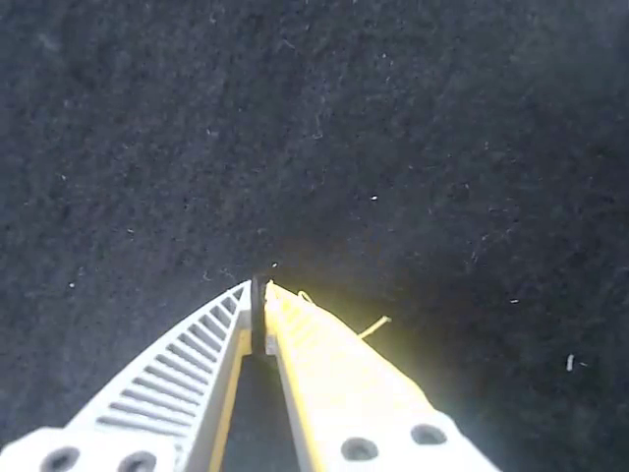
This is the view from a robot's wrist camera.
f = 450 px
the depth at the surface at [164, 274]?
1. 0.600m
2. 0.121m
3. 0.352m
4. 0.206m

2.

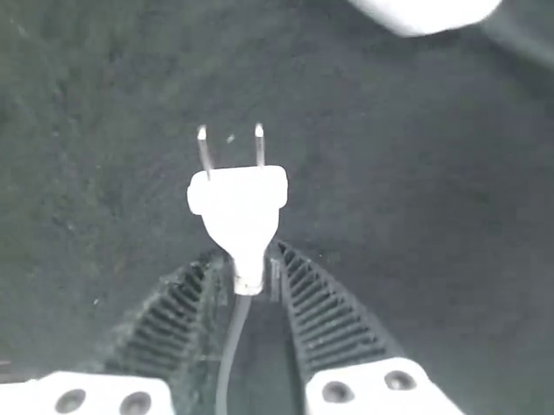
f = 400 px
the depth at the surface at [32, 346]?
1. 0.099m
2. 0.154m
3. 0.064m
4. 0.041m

2.

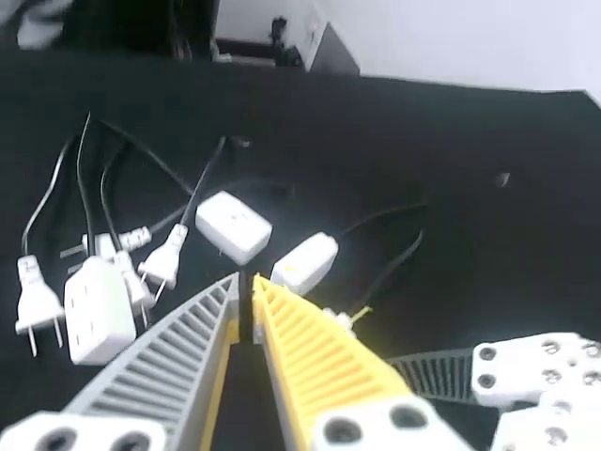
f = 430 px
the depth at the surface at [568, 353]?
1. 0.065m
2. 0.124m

2.

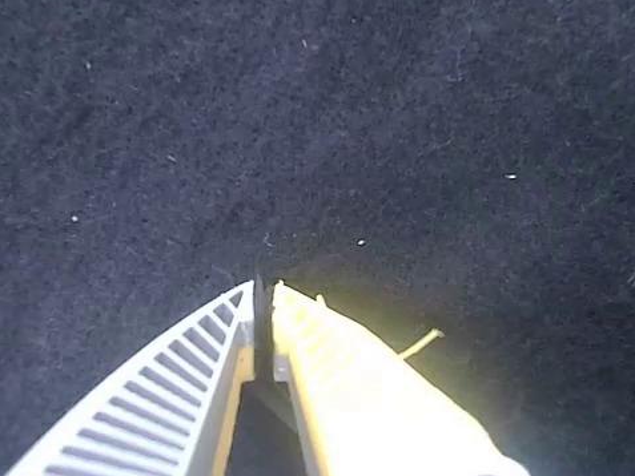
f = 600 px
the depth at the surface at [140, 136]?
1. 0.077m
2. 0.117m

2.

